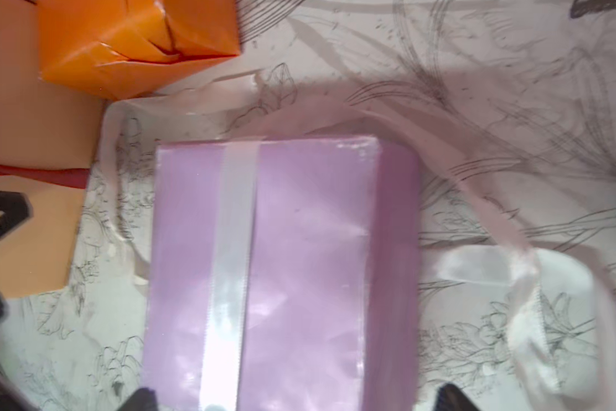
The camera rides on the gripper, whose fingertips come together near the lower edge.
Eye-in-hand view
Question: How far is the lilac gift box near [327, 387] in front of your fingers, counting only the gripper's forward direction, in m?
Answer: Still 0.044 m.

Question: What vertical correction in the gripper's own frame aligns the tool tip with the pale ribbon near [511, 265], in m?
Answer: The gripper should go 0.027 m down.

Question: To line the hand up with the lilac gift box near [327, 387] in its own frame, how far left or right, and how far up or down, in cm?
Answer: You'd move 1.3 cm right and 4.8 cm down.

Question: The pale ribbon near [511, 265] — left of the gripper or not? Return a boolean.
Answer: false

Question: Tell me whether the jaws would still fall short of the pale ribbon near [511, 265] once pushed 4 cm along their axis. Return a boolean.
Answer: true

